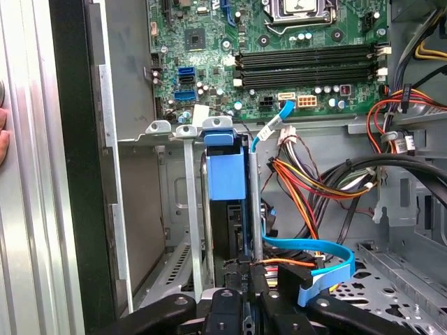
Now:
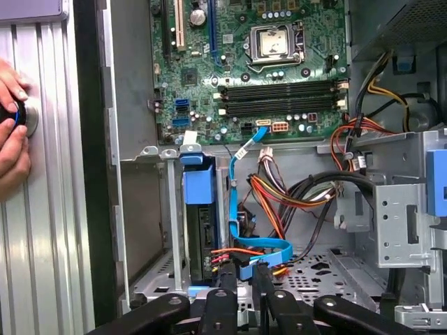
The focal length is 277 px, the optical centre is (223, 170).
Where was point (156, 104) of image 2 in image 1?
[155, 73]
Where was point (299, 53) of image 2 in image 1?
[331, 10]
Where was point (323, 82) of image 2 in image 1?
[358, 47]
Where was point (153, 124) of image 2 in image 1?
[150, 99]
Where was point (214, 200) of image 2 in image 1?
[248, 192]
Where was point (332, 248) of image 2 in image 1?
[362, 243]
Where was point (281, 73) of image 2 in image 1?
[309, 36]
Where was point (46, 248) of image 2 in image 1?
[22, 250]
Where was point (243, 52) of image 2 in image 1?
[261, 9]
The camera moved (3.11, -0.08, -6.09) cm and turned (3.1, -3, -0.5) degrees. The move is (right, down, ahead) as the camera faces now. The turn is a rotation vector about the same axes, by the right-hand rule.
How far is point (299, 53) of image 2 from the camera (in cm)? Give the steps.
In image 1: (331, 10)
Lens distortion: small
Corrected for the turn = (331, 10) rotated by (-3.1, 3, 0.5) degrees = (346, 27)
Parallax in x = 346 - 299 = 47 px
Pixels from centre = 346 - 223 = 123 px
Depth = (focal length * move right - pixels from centre * move ahead) / parallax = (277 * 3.11 - 123 * (-6.09)) / 47 = (861.47 - (-749.07)) / 47 = 1610.54 / 47 = 34.3 cm
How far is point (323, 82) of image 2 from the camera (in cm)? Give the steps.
In image 1: (358, 47)
Lens distortion: small
Corrected for the turn = (358, 47) rotated by (-3.1, 3, 0.5) degrees = (374, 63)
Parallax in x = 374 - 323 = 51 px
Pixels from centre = 374 - 223 = 151 px
Depth = (focal length * move right - pixels from centre * move ahead) / parallax = (277 * 3.11 - 151 * (-6.09)) / 51 = (861.47 - (-919.59)) / 51 = 1781.06 / 51 = 34.9 cm
